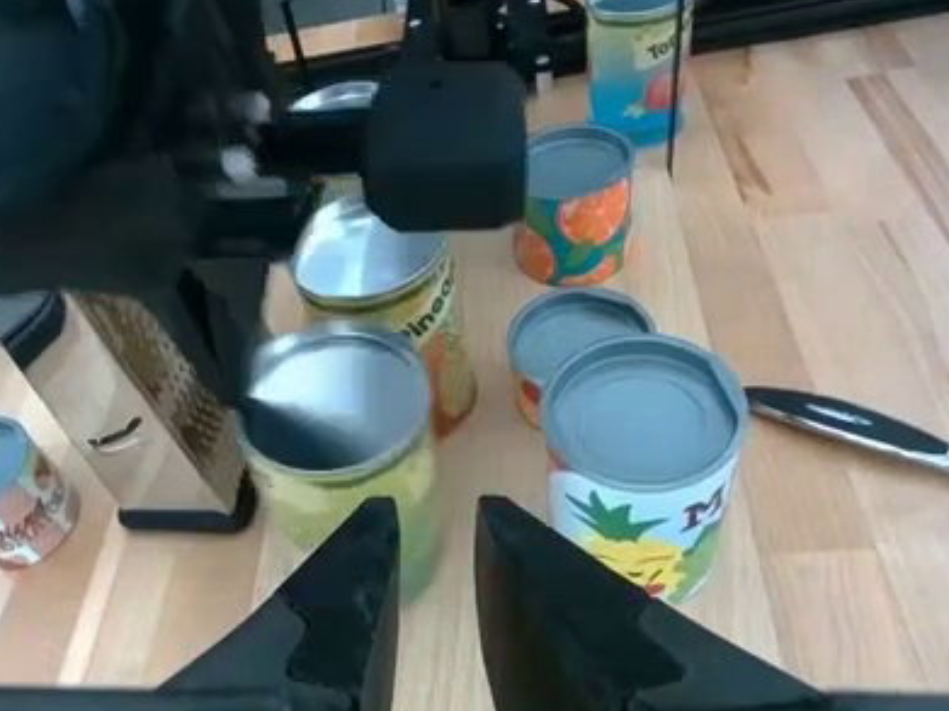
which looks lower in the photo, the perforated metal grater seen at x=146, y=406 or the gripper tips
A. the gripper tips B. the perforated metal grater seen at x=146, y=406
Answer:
A.
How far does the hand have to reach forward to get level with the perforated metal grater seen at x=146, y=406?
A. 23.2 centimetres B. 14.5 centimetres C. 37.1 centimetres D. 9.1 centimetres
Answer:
A.
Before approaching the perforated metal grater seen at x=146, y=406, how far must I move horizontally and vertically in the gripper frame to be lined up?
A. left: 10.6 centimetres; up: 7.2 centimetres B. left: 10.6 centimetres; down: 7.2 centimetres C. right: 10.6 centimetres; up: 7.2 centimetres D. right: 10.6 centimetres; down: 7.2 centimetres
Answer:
B.
